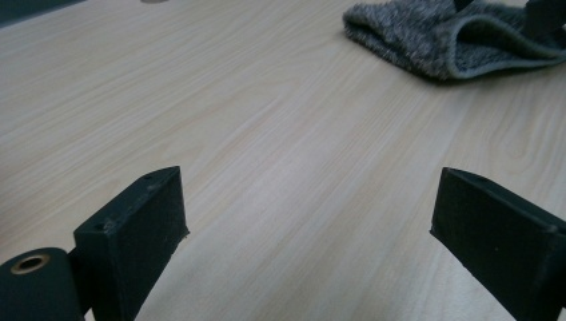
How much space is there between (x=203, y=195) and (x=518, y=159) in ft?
0.635

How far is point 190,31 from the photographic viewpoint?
32.0 centimetres

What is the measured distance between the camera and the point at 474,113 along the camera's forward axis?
0.209m

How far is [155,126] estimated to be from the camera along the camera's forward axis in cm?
21.3

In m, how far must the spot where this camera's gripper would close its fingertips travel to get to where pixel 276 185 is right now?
0.061

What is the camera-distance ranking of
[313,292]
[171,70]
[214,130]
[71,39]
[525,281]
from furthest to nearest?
1. [71,39]
2. [171,70]
3. [214,130]
4. [313,292]
5. [525,281]

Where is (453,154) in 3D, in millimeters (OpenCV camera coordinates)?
(108, -4, 183)

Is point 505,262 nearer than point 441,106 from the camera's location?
Yes

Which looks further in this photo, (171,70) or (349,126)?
(171,70)

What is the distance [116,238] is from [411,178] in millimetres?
157

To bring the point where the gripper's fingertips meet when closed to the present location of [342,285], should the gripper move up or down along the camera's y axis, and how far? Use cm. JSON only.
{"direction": "down", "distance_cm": 5.0}

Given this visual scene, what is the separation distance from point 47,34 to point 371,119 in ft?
1.240

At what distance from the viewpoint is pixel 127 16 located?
35.8 centimetres

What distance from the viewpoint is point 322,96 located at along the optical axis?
0.751 ft

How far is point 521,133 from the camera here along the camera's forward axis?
0.193 metres

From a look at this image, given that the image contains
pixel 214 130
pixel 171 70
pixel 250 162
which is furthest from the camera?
pixel 171 70

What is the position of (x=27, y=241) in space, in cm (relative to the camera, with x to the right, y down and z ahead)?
(-13.8, 4.3, 15.5)

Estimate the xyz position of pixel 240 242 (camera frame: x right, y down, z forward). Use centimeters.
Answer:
(-2.2, 4.2, 14.9)

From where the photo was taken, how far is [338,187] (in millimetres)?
170

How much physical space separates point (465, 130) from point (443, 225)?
0.132 m

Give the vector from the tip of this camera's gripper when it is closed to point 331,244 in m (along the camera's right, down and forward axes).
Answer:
(0.015, 0.035, 0.033)

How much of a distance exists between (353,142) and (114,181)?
0.509ft

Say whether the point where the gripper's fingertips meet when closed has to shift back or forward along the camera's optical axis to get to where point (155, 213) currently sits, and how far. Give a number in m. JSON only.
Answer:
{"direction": "back", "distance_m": 0.037}

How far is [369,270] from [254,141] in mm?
109

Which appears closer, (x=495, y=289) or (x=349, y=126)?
(x=495, y=289)

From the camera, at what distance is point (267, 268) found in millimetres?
140

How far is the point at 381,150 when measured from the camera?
18.8 cm
